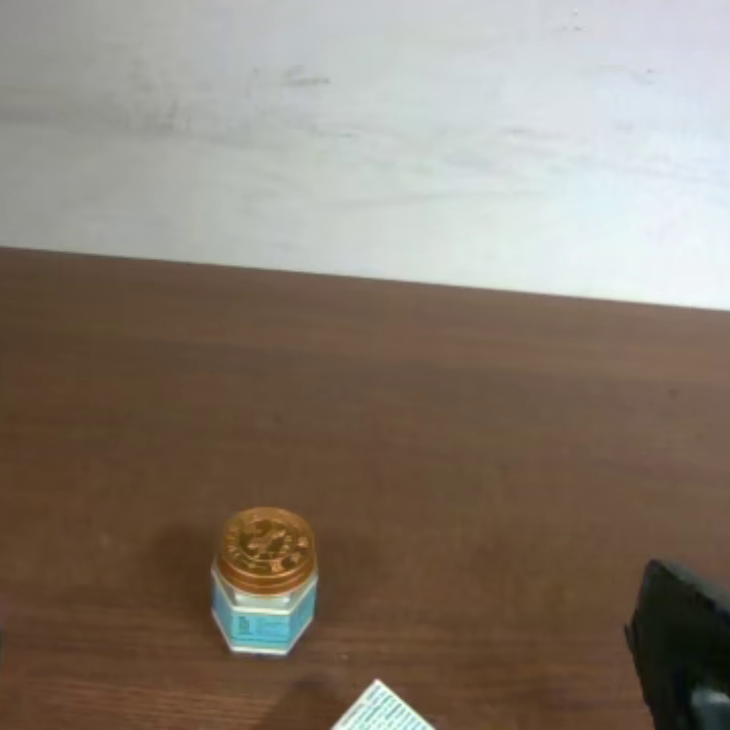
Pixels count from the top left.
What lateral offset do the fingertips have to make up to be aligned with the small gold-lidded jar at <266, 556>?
The TCP must translate sideways to align with the small gold-lidded jar at <266, 556>, by 2 cm to the left.
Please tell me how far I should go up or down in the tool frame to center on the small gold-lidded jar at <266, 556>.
The up/down move of the end effector in its own frame that lines it up with the small gold-lidded jar at <266, 556> is 11 cm down.
